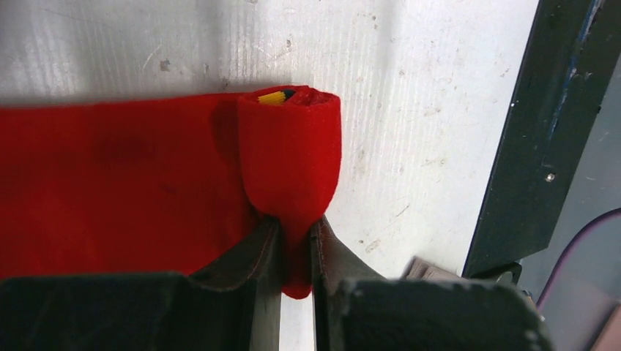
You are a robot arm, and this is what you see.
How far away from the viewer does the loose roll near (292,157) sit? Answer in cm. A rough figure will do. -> roughly 11 centimetres
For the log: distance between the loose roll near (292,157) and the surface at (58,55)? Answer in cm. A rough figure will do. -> roughly 8 centimetres
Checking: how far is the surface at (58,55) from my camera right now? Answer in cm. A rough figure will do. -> roughly 10 centimetres
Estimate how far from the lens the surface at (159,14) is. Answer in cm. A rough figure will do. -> roughly 11 centimetres
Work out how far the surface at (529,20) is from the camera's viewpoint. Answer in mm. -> roughly 201 millimetres
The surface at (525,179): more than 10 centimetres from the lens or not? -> yes
